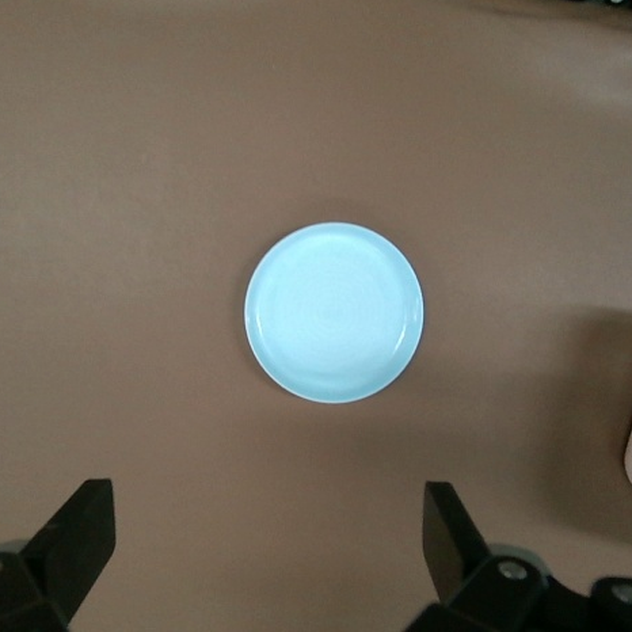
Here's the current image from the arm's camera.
Is the tool tip left of the blue plate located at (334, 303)? Answer yes or no.
yes
need the TCP aimed at the blue plate, camera frame up or down? Answer in a sentence.
For the fingers to point right at the blue plate, the wrist-cam view says move up.
What depth would a depth sensor at the camera report for the blue plate, in inches? Answer in a sentence.
Looking through the camera, the blue plate is about 21.9 inches away.
